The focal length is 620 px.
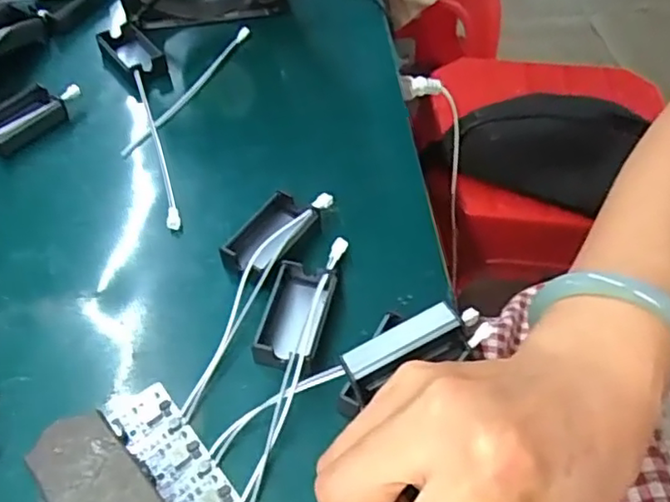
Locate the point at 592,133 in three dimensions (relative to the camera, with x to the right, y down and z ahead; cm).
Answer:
(24.7, -11.4, 62.3)

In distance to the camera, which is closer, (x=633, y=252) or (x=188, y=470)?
(x=188, y=470)

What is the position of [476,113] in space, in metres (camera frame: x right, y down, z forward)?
(0.150, -0.147, 0.675)

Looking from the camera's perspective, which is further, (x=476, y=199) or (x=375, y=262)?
(x=476, y=199)

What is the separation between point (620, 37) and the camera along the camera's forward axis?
1.691m

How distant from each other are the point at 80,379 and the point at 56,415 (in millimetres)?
19

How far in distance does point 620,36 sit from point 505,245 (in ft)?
4.151

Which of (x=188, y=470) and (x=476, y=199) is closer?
(x=188, y=470)

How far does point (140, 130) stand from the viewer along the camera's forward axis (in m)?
0.394

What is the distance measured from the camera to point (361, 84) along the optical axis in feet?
1.434

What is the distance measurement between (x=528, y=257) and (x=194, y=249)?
0.471m

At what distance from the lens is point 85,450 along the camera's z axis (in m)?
0.242

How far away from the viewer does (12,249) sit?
1.096ft

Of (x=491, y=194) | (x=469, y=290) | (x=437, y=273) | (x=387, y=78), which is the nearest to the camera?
(x=437, y=273)

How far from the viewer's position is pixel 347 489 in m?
0.212

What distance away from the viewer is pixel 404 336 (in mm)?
260

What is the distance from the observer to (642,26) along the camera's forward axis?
1.719 meters

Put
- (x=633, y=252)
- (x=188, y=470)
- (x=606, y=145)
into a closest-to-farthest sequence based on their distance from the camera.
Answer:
(x=188, y=470) → (x=633, y=252) → (x=606, y=145)

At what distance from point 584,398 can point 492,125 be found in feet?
1.558

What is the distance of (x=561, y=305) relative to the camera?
0.277 meters

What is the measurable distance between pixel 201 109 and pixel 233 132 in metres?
0.033

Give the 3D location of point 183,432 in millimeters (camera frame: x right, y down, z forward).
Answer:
(-68, 81, 273)

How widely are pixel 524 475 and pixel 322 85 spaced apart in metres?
0.315
